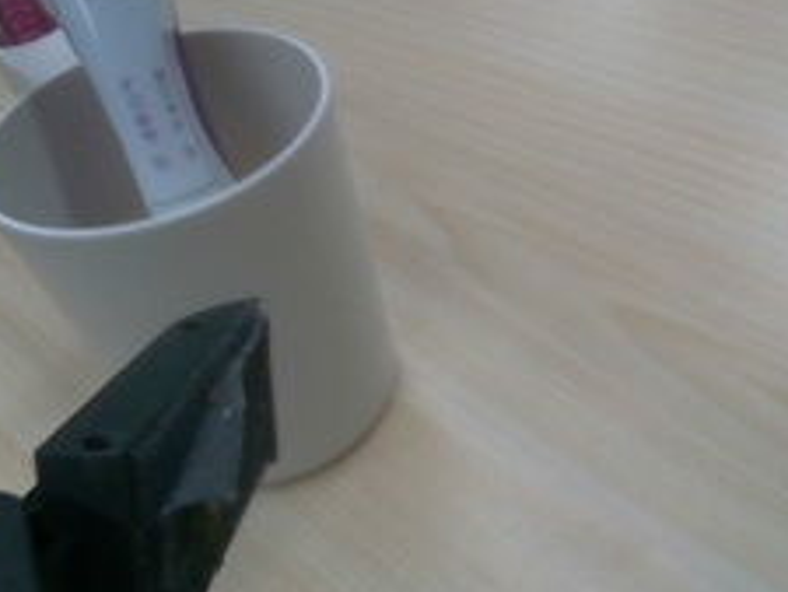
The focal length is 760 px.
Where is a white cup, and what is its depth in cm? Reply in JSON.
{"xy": [131, 267], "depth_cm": 14.5}
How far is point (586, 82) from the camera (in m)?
0.330
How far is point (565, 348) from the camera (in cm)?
23.0
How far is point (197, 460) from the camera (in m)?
0.076
